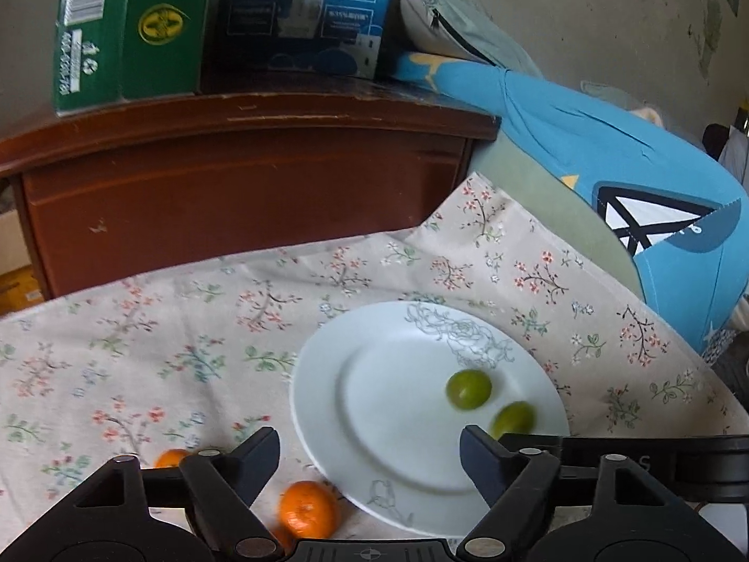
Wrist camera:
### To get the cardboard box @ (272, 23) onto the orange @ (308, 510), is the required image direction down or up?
down

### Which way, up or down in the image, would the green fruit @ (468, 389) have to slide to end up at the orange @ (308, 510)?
down

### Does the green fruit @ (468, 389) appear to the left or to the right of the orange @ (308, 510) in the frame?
right

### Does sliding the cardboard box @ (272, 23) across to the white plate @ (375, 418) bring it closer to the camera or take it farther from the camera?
closer

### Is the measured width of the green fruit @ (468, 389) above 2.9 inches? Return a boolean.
false

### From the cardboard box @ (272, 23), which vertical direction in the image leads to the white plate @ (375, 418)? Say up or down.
down

